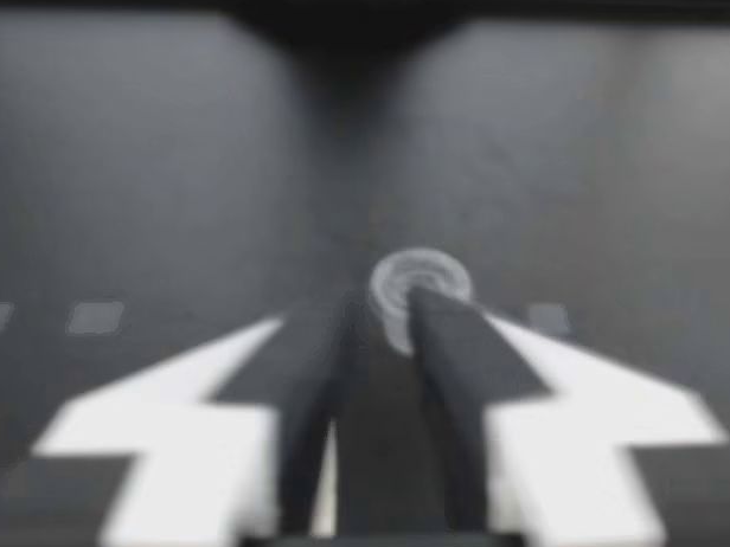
Q1. Determine whether the cup seen at (434, 271) is located at a distance greater than 0.6 m from the camera. Answer yes or no.
A1. no

Q2. Estimate how far from the lens the point at (712, 375) is. Use m.
A2. 0.338 m

Q3. Camera-to-point at (409, 88) range in m?
A3. 0.494 m

Q4. What's the camera depth reading for the point at (177, 104) in m?
A4. 0.478 m

Q5. What's the camera depth reading for the point at (437, 496) in m?
A5. 0.297 m

